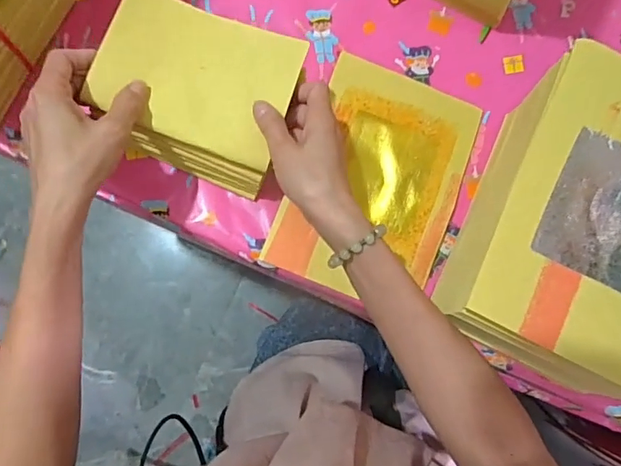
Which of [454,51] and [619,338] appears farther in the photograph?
[454,51]

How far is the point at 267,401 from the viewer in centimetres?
51.1

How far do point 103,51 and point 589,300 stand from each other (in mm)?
418

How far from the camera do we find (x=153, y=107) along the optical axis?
1.292 feet

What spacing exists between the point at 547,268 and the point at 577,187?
0.223 ft

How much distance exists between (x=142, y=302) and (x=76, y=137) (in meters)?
0.90

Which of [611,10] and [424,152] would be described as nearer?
[424,152]

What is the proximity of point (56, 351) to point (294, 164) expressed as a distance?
21.6 cm

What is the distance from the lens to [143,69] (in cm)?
39.4

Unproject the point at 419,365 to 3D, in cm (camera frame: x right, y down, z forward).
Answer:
(8.3, 10.0, 35.8)

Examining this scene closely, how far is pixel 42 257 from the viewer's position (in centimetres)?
32.4

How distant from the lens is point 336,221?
1.137 ft

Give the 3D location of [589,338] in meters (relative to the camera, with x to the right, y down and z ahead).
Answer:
(0.198, 0.075, 0.334)

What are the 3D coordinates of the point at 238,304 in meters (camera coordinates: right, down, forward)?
(-0.179, 0.179, 1.190)

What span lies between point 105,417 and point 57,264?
37.18 inches

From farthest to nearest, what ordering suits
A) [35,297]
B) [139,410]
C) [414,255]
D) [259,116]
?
[139,410] > [414,255] > [259,116] > [35,297]

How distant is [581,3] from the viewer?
0.52 meters

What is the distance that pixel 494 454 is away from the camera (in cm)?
33.8

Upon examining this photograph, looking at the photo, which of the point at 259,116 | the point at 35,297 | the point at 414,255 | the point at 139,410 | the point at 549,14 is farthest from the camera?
the point at 139,410

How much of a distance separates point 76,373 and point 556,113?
1.364 ft

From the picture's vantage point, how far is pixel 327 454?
30.2 centimetres

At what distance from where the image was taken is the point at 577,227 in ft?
1.15

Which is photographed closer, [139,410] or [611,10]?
[611,10]
